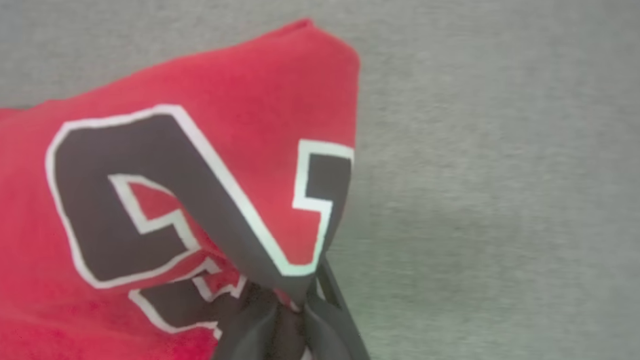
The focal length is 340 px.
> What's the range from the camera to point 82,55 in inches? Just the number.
6.8
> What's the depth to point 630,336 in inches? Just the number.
6.6
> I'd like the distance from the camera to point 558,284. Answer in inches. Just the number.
6.7
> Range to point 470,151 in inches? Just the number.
7.1
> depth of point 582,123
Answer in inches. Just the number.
7.5
